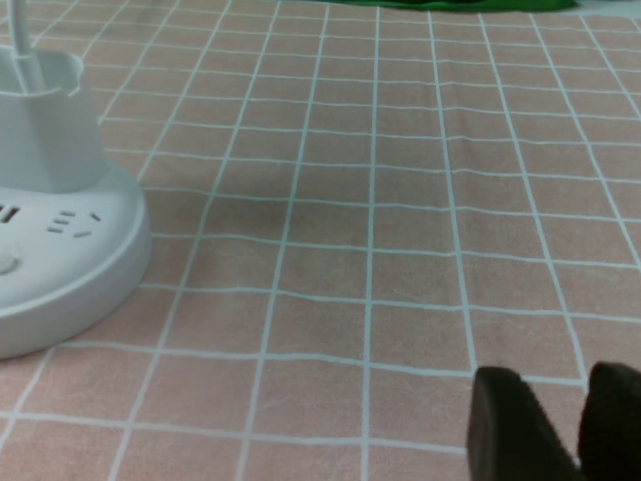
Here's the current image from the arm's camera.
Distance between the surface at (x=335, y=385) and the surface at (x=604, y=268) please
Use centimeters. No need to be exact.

16 cm.

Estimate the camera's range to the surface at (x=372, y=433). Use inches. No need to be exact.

10 in.

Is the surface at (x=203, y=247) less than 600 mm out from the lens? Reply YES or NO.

YES.

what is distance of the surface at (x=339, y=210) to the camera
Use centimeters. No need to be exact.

36 cm.

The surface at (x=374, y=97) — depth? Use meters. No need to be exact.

0.46 m.

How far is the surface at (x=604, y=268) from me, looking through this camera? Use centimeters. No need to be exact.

32 cm.

